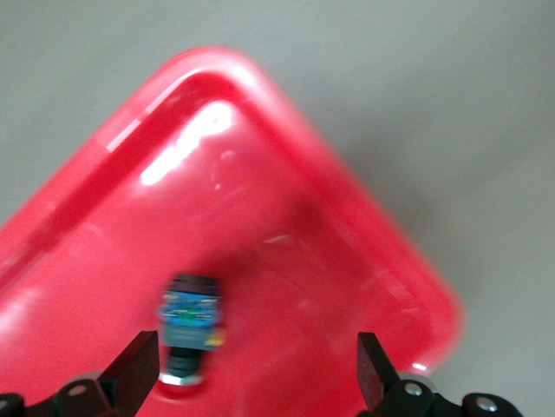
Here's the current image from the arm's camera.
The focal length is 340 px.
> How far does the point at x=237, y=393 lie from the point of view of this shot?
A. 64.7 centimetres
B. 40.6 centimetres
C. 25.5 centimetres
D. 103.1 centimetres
C.
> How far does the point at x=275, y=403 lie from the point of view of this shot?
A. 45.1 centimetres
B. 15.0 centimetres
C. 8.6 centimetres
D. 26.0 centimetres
D.
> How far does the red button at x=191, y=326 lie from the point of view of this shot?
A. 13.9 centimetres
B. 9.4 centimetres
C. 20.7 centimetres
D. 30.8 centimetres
C.
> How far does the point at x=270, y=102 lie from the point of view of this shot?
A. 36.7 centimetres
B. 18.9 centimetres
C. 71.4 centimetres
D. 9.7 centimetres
B.
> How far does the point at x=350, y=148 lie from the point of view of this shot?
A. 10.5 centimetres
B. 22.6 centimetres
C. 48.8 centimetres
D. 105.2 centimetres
B.
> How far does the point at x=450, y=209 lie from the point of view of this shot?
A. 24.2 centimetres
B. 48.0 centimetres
A.
